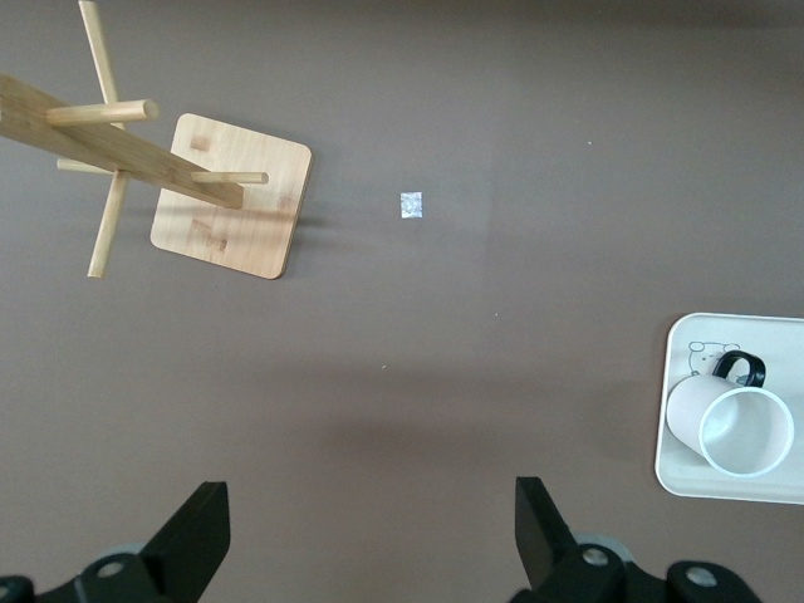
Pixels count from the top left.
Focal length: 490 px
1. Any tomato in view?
nope
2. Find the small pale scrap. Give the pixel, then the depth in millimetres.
<411, 205>, 568 mm
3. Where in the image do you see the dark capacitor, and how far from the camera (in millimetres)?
no dark capacitor in this image
